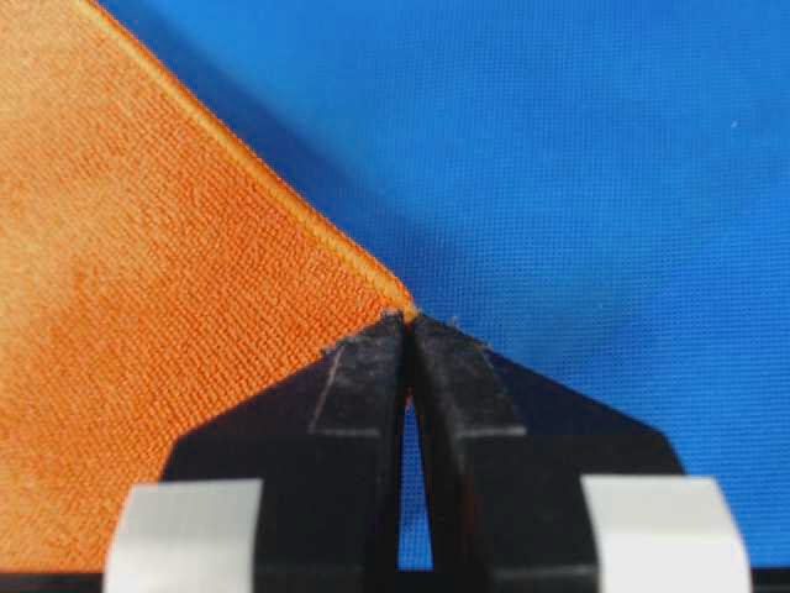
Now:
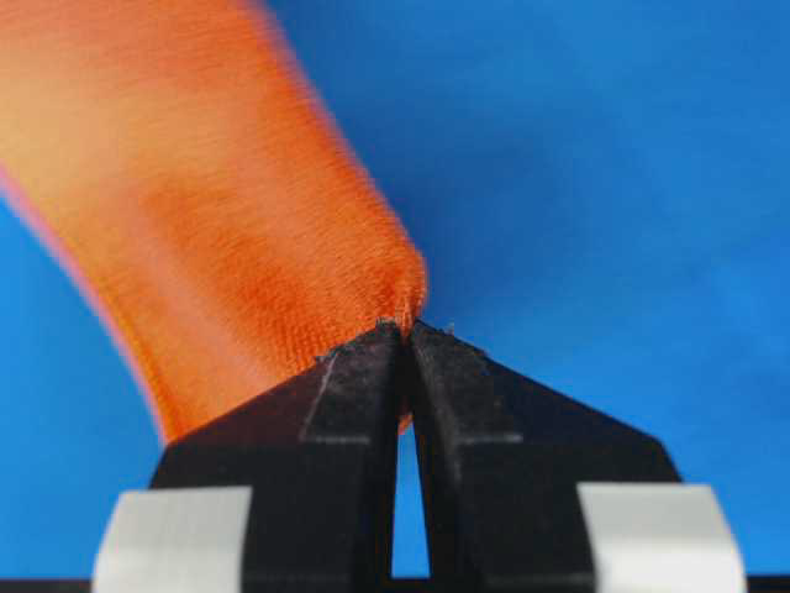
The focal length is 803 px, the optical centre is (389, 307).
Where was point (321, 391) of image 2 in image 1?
on the gripper
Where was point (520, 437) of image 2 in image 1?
on the gripper
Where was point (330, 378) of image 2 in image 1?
on the gripper
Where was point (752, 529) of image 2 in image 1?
out of view
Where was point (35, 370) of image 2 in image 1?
out of view
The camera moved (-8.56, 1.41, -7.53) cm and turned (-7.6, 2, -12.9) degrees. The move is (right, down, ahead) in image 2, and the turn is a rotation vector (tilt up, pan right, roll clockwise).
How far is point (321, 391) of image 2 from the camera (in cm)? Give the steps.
Match in image 1: it moves with the camera, so can't triangulate
Depth ≈ 10.3 cm
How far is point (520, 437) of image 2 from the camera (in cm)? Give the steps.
Match in image 1: it moves with the camera, so can't triangulate
Depth ≈ 8.5 cm
